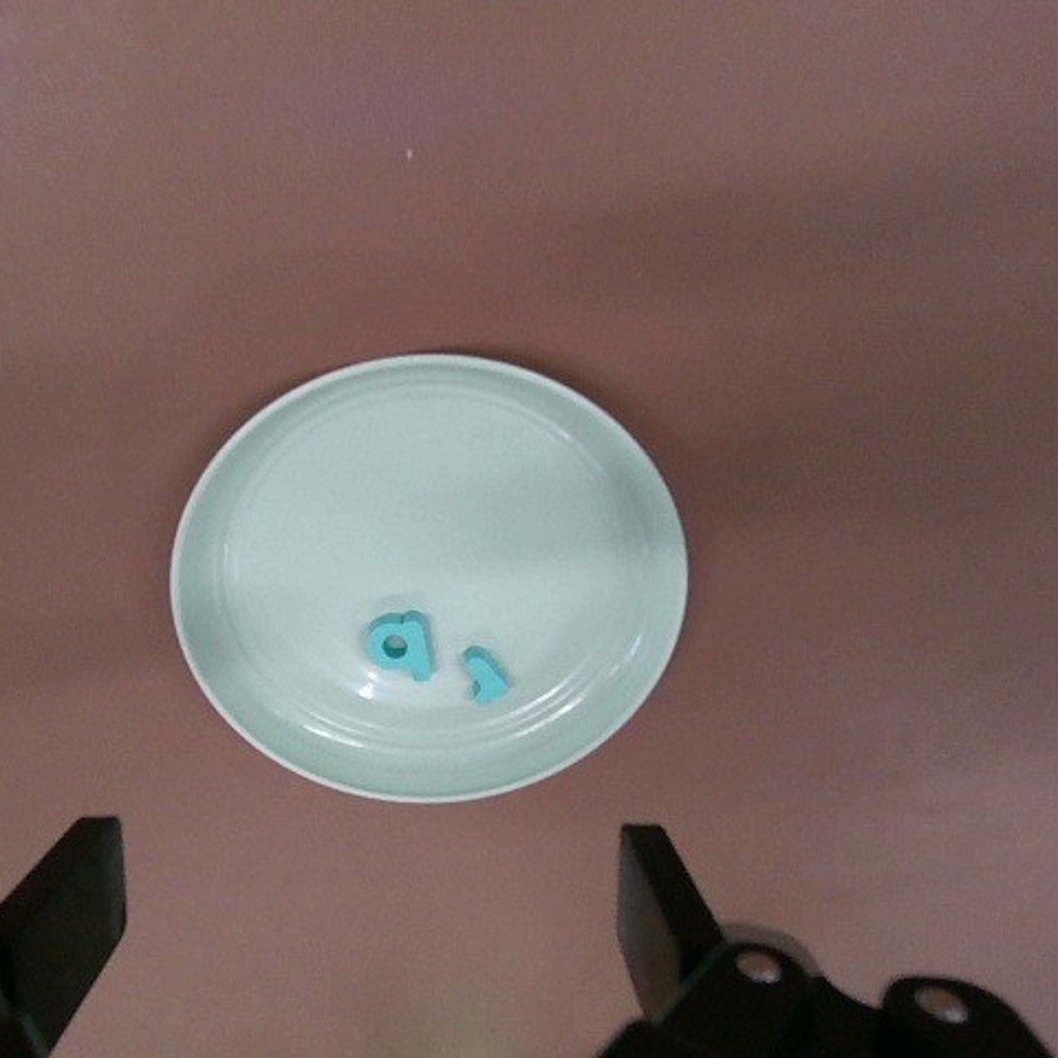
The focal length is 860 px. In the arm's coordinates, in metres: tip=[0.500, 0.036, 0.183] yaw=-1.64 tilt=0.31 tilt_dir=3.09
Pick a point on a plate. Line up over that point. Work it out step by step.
Plate: pixel (446, 497)
Where the gripper would land: (397, 490)
Offset right in the image ≈ 0.019 m
Offset up in the image ≈ -0.004 m
Image right, in the arm's axes = (cos(yaw), sin(yaw)) = (cos(-1.64), sin(-1.64)) = (-0.069, -0.998)
Image up, in the arm's axes = (-sin(yaw), cos(yaw)) = (0.998, -0.069)
Move = offset right × image right + offset up × image up = 0.019 × (-0.069, -0.998) + (-0.004) × (0.998, -0.069) = (-0.005, -0.019) m
Goal = tip + move = (0.500, 0.036) + (-0.005, -0.019) = (0.495, 0.017) m
Distance to move = √((-0.005)² + (-0.019)²) = 0.01965 m
Lined up before the move (within 0.02 m)? 0.01965 < 0.02, so yes
